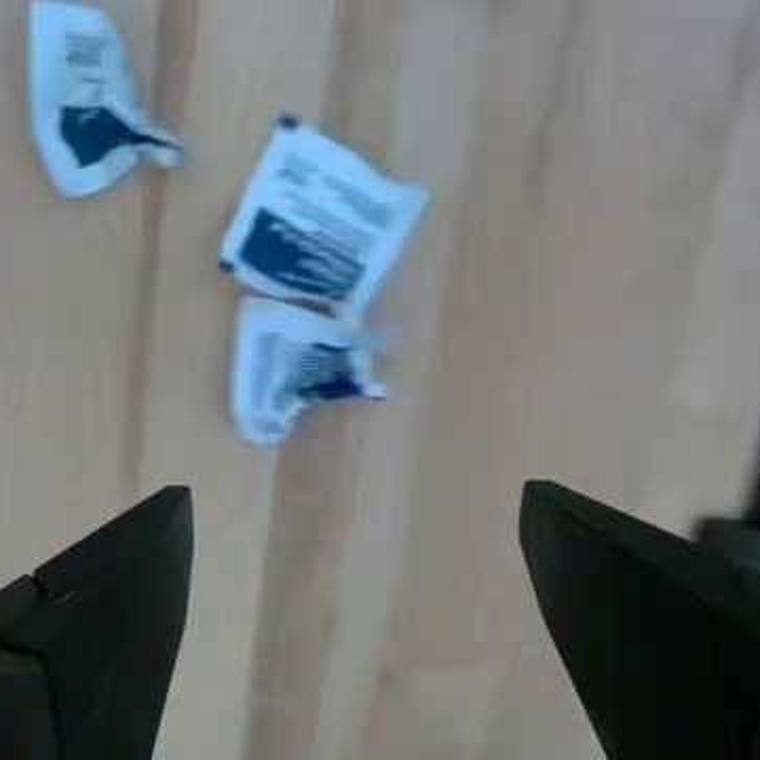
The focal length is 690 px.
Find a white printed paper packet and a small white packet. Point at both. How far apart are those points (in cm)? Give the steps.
White printed paper packet: pixel (300, 351), depth ≈ 20.1 cm
Small white packet: pixel (96, 134), depth ≈ 17.7 cm
Difference in the image plane ≈ 7.7 cm
Depth difference = 20.1 - 17.7 = 2.4 cm
Straight-line distance = √(difference in the image plane² + depth difference²) = √(7.7² + 2.4²) = 8.1 cm
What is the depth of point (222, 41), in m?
0.181
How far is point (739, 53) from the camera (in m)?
0.214
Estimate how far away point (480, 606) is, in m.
0.237
